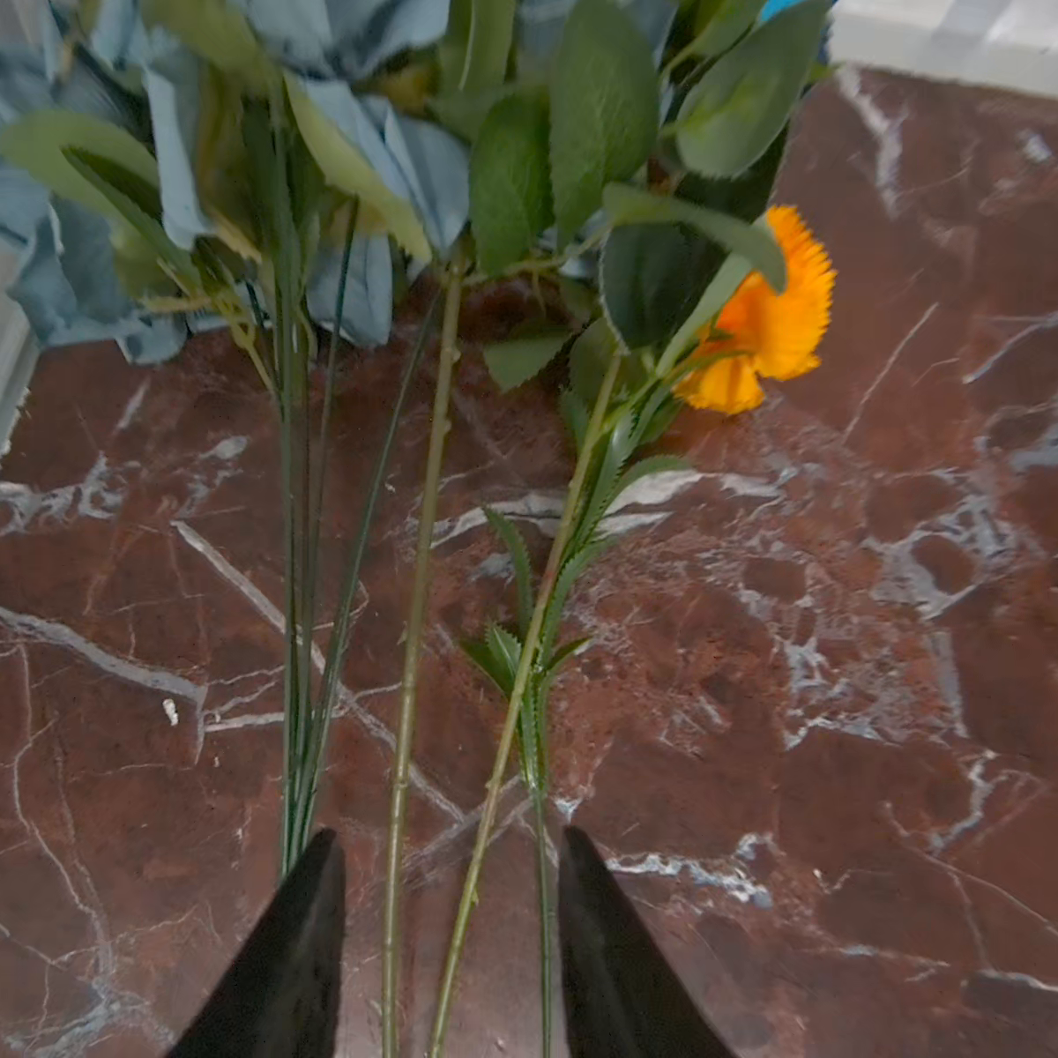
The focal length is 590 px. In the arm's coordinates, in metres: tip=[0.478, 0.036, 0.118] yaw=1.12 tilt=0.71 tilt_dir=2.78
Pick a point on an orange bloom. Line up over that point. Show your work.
Orange bloom: at (763, 311)
Spot straight below the gripper: (465, 771)
Error right in the picture ≈ 0.090 m
Error up in the picture ≈ 0.125 m
Picture right, in the arm's axes = (cos(yaw), sin(yaw)) = (cos(1.12), sin(1.12)) = (0.436, 0.900)
Picture up, in the arm's axes = (-sin(yaw), cos(yaw)) = (-0.900, 0.436)
Move = error right * picture right + error up * picture up = 0.090 * (0.436, 0.900) + 0.125 * (-0.900, 0.436) = (-0.073, 0.136) m
Target = tip + move = (0.478, 0.036) + (-0.073, 0.136) = (0.405, 0.172) m
Distance to move = sqrt((-0.073)^2 + 0.136^2) = 0.154 m
Lined up before moving (within 0.02 m)? 0.154 >= 0.02, so no
